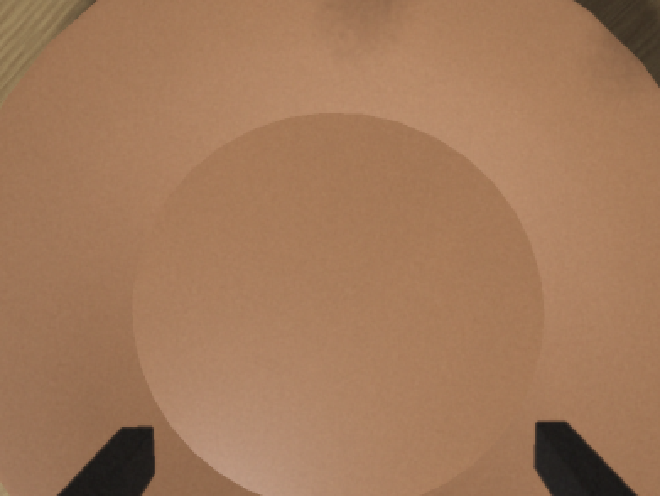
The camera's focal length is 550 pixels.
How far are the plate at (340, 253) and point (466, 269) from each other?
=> Roughly 4.6 centimeters
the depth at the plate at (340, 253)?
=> Roughly 20.0 centimeters
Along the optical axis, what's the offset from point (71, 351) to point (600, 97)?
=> Roughly -3.6 centimeters
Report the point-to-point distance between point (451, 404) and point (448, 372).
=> Roughly 1.3 centimeters
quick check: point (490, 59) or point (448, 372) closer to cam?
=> Point (490, 59)
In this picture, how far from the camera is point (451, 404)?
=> Roughly 20.7 centimeters
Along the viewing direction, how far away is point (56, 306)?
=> Roughly 20.4 centimeters
